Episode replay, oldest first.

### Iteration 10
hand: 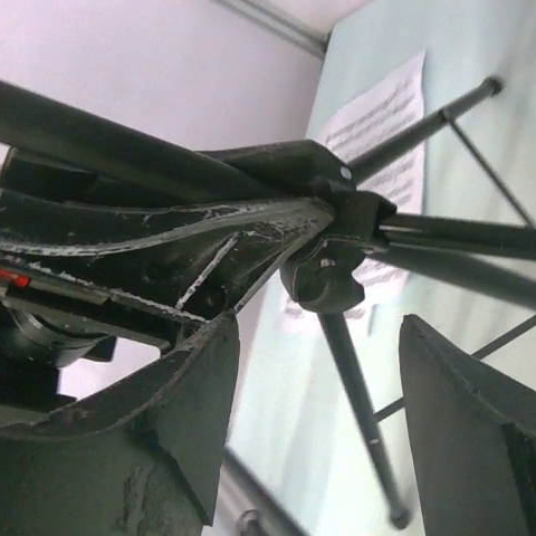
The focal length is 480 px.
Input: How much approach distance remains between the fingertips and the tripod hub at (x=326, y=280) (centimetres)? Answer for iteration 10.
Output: Roughly 3.6 cm.

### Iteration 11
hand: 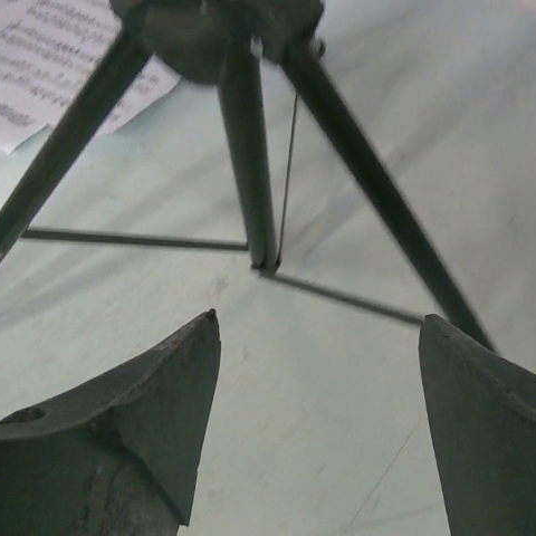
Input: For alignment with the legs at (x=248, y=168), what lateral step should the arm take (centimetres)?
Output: 3.4 cm to the left.
